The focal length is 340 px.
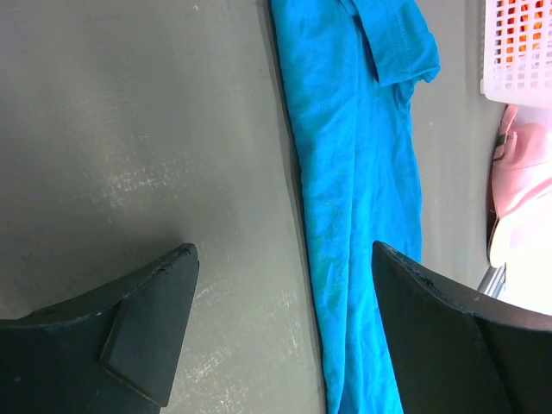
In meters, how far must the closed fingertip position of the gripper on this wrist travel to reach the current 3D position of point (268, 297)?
0.057

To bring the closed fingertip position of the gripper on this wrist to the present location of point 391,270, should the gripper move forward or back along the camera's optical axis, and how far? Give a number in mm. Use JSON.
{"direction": "back", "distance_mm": 30}

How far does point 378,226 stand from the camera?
0.254 meters

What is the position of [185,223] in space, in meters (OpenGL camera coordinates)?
(-0.042, -0.007, -0.149)

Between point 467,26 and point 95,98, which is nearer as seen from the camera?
point 95,98

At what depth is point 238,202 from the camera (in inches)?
6.69

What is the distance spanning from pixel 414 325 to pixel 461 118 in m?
0.382

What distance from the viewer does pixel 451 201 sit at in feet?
1.360

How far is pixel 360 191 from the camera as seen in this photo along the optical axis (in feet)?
0.731

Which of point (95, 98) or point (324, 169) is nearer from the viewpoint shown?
point (95, 98)

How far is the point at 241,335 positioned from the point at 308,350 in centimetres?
6.8

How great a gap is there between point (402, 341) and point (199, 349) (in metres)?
0.100

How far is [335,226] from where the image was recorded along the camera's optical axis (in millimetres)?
204

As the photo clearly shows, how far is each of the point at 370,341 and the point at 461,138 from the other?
11.36 inches

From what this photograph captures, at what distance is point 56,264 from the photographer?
4.51 inches

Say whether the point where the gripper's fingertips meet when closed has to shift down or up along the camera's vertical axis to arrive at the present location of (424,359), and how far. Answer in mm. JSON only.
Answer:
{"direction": "down", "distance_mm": 22}

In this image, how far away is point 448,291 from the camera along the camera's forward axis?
3.48 inches

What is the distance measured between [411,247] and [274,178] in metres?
0.168

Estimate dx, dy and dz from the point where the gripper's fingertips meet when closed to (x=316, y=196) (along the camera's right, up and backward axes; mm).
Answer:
(19, 26, -44)

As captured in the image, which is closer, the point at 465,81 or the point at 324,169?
the point at 324,169

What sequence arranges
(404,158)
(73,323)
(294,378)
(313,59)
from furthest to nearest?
(404,158), (294,378), (313,59), (73,323)

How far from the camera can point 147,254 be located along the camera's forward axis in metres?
0.138

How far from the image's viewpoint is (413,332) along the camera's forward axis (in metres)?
0.099

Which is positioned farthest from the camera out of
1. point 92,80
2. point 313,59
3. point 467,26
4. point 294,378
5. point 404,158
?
point 467,26

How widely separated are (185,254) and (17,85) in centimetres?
7.6

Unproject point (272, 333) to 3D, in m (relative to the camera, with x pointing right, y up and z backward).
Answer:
(-0.004, -0.075, -0.201)

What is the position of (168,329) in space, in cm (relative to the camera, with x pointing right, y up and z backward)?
(-3.7, -4.1, -11.2)
